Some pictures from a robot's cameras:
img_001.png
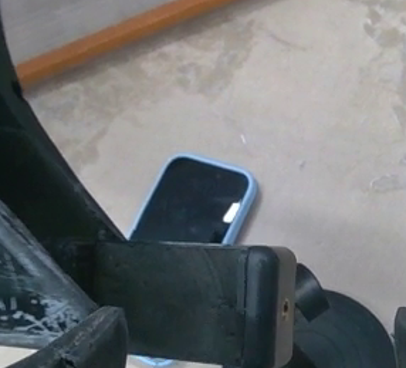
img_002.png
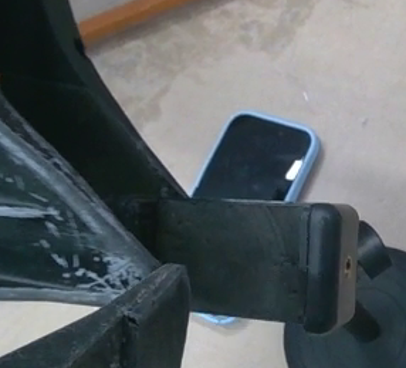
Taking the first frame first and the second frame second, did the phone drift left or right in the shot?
right
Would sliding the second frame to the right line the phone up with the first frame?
no
